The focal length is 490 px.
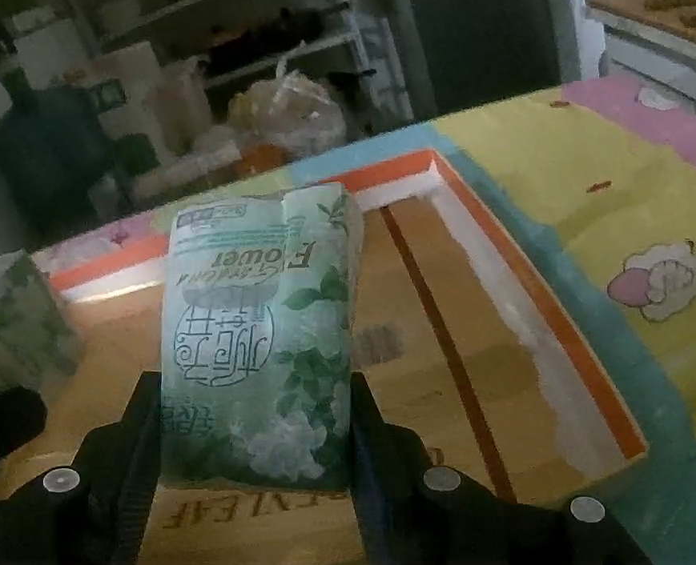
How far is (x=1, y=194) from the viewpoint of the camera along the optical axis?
86.5 cm

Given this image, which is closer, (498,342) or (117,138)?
(498,342)

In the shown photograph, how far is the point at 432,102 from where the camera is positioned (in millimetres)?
1828

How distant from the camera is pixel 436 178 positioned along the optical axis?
0.992 feet

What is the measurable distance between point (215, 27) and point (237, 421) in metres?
2.08

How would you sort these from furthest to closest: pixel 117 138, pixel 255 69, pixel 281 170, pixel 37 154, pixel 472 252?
pixel 255 69
pixel 117 138
pixel 37 154
pixel 281 170
pixel 472 252

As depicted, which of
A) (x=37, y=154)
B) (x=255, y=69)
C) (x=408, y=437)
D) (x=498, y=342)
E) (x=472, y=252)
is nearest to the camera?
(x=408, y=437)

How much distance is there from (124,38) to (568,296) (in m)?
1.97

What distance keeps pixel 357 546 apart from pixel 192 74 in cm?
139.3

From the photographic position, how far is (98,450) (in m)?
0.08

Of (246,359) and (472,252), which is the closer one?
(246,359)

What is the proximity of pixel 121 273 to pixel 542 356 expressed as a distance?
263 mm

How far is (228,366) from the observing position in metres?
0.11

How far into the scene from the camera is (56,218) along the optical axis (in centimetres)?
93.0

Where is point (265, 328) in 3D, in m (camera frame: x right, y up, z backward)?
(-0.019, -0.011, -0.112)

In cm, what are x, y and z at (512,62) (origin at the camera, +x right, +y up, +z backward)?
(69.7, 85.7, -177.4)

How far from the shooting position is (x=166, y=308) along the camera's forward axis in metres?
0.12

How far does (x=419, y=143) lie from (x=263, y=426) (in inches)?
12.89

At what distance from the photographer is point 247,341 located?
4.36 inches

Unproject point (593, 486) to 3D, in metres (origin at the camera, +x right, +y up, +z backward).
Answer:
(0.075, -0.060, -0.126)

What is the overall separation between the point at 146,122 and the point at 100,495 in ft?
4.34

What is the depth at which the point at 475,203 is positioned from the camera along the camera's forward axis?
0.25 metres
